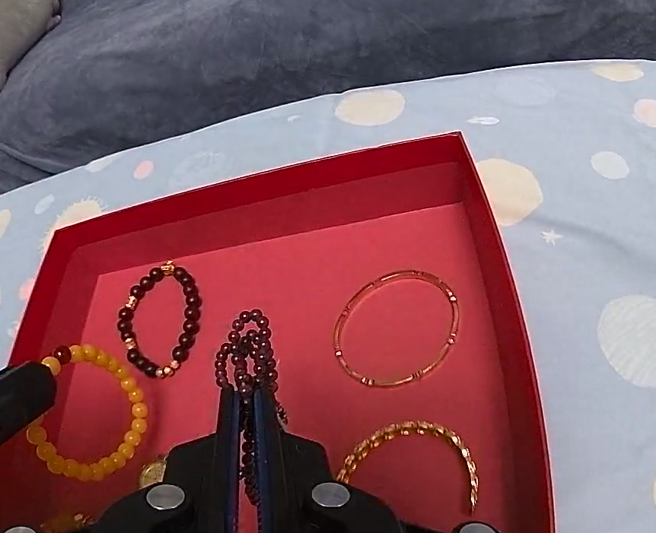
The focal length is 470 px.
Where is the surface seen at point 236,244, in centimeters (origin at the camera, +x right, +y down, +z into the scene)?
(-5.3, -1.3, 27.1)

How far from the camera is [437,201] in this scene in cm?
24.7

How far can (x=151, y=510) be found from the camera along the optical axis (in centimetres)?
6.9

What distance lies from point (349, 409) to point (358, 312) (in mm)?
48

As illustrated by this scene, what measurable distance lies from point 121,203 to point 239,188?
6.05 inches

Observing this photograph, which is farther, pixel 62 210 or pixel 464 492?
pixel 62 210

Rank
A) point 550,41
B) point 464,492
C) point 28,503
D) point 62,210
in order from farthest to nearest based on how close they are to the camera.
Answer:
point 550,41, point 62,210, point 28,503, point 464,492

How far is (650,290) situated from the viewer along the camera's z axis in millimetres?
191

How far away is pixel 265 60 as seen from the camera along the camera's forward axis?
2.267ft

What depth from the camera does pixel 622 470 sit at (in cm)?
15.2

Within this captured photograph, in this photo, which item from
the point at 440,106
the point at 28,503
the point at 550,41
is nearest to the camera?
the point at 28,503

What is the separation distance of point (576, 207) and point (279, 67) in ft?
1.905

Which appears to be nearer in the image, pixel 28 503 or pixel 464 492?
pixel 464 492

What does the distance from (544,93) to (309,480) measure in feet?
1.006

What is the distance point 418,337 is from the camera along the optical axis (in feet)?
0.692

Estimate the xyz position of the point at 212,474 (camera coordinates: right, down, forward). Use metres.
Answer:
(-0.021, 0.041, 0.084)

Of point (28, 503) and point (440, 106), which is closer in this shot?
point (28, 503)

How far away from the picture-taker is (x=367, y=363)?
0.689 feet

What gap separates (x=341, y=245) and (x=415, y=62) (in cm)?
53.7

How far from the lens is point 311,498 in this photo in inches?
3.03

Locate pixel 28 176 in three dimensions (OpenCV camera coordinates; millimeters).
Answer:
(-612, -197, 824)

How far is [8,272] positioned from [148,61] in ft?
1.692

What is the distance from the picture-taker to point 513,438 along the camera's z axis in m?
0.170
